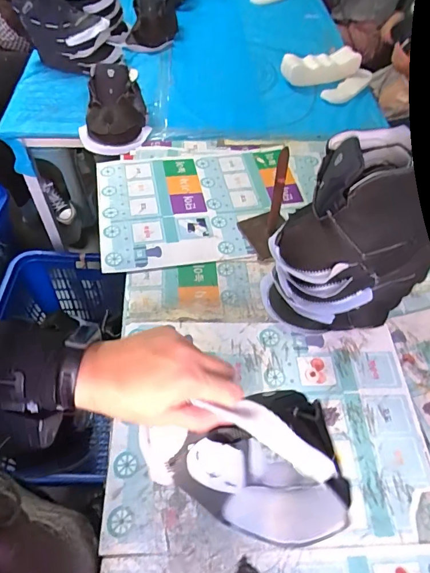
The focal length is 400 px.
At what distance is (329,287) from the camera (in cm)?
72.2

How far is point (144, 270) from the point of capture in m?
0.901

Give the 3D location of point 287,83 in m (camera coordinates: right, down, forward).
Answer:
(0.262, -0.728, 1.439)

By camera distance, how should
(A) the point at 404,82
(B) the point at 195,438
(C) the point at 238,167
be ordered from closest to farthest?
(B) the point at 195,438
(C) the point at 238,167
(A) the point at 404,82

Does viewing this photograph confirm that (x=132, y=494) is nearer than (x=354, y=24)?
Yes

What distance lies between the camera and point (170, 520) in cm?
60.5

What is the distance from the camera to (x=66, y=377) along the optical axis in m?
0.334

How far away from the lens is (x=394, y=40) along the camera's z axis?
5.256 feet

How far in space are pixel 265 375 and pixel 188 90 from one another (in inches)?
44.16

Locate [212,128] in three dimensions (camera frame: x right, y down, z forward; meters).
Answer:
(-0.008, -0.497, 1.266)

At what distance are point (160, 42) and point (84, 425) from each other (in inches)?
56.46

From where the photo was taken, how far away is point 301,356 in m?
0.785

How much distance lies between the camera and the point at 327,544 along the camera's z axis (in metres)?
0.598

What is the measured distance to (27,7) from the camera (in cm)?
129.1

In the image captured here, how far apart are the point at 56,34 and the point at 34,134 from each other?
403mm

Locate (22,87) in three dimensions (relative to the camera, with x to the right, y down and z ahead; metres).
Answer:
(-0.630, -0.649, 1.309)

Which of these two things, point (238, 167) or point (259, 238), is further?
point (238, 167)

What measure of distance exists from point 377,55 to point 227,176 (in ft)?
4.914

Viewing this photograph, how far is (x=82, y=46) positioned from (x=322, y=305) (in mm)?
1210

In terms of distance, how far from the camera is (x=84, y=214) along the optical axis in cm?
190.9

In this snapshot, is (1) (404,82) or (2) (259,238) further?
(1) (404,82)

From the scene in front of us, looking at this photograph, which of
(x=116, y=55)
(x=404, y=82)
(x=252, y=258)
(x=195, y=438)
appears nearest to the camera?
(x=195, y=438)

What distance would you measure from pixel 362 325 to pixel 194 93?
105.4cm
